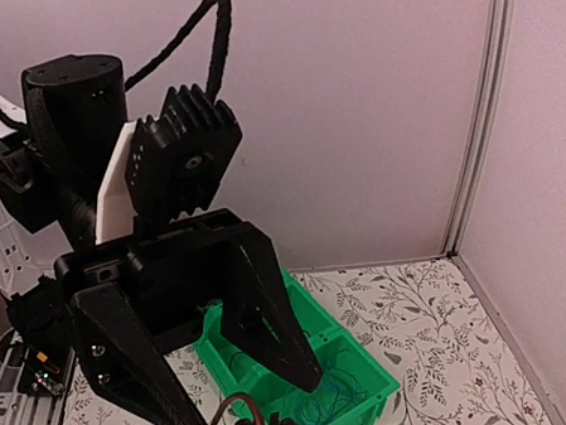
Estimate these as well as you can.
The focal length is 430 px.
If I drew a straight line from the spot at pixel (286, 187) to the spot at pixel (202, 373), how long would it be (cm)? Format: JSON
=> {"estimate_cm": 35}
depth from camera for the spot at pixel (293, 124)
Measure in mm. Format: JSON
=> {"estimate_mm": 706}
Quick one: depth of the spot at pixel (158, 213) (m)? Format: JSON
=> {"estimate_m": 0.17}
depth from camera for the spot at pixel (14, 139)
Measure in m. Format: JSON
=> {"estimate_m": 0.29}
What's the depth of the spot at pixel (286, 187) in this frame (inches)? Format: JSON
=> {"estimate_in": 30}
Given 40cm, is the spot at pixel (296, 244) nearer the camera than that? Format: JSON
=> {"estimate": false}
